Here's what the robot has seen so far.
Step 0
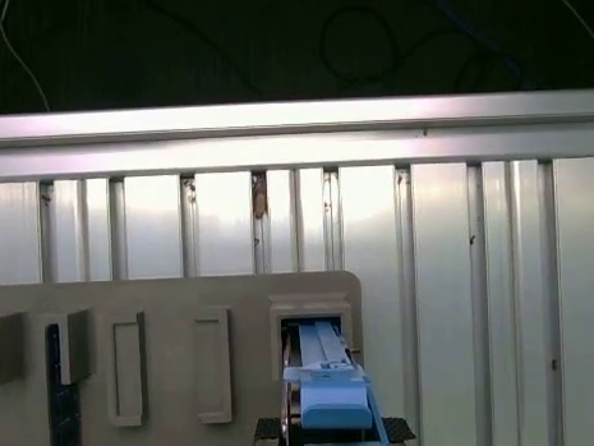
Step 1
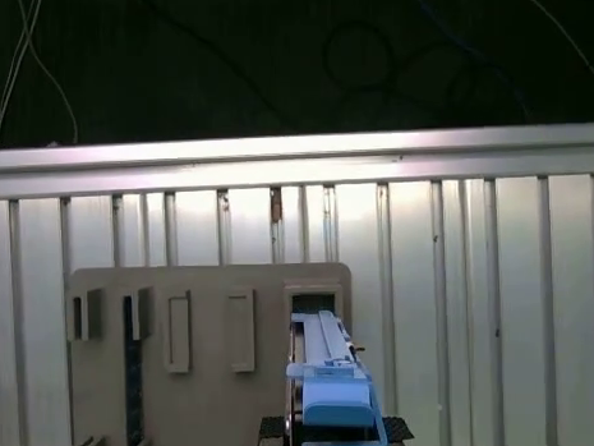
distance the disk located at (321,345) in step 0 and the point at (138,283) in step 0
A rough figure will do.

Roughly 0.13 m

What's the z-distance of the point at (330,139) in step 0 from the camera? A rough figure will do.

Roughly 0.29 m

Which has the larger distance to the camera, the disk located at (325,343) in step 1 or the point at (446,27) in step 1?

The point at (446,27) in step 1

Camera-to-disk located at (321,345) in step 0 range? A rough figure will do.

Roughly 0.19 m

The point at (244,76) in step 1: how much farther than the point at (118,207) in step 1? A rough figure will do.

Roughly 0.85 m

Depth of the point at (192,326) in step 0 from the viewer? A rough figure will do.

Roughly 0.27 m

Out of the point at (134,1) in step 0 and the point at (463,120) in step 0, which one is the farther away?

The point at (134,1) in step 0

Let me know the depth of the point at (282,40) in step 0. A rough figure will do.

Roughly 1.14 m

